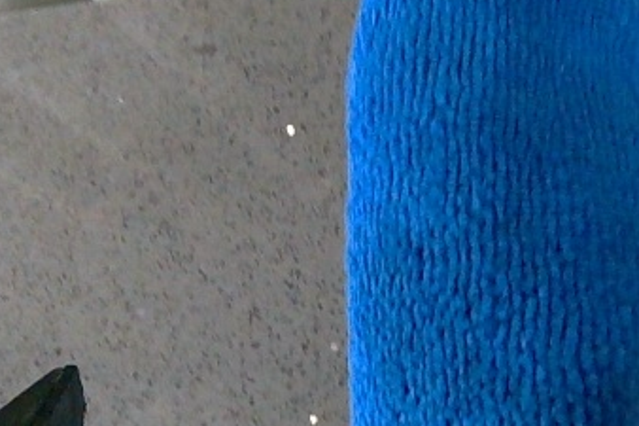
> Euclidean distance, fingertips → the towel at (543, 120) in centimetres? Spell it out.
Five centimetres.
